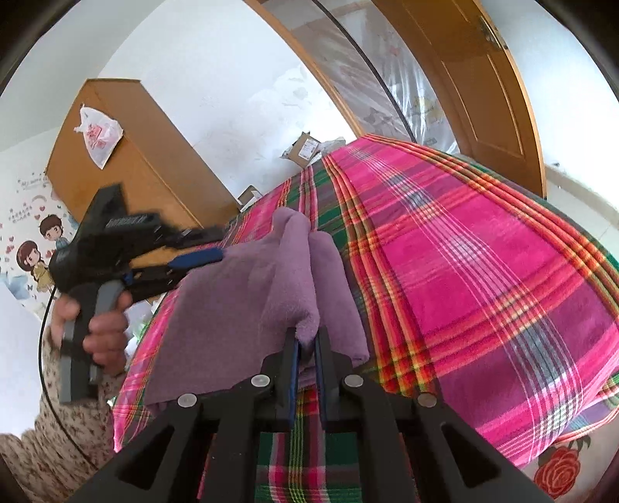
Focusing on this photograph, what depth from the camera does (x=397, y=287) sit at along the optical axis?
0.161m

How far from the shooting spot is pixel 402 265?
0.568 feet

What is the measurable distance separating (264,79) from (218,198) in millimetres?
865

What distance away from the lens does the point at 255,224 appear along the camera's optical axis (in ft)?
1.745

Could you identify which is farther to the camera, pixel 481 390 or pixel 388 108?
pixel 388 108

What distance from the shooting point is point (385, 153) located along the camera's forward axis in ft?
1.271

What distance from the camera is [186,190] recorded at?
1144 millimetres

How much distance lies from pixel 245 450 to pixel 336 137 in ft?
5.335

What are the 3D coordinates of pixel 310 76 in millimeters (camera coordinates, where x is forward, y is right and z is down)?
(1123, 17, -1232)

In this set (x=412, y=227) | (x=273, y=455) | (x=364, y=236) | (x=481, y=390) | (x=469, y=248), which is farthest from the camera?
(x=364, y=236)

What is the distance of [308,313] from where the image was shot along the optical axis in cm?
12.6

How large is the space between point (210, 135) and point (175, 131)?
0.269 m

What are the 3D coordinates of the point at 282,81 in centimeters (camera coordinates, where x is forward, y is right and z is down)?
(114.2, -15.7, -120.9)

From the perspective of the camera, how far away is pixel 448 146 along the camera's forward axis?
157.4cm

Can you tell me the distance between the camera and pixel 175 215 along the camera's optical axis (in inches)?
43.09

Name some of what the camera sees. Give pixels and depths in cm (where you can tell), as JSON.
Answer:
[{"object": "plaid bed", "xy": [464, 271], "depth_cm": 13.2}, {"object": "purple cloth", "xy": [240, 302]}]

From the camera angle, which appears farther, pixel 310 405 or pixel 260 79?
pixel 260 79

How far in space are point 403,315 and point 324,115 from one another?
154.0 centimetres
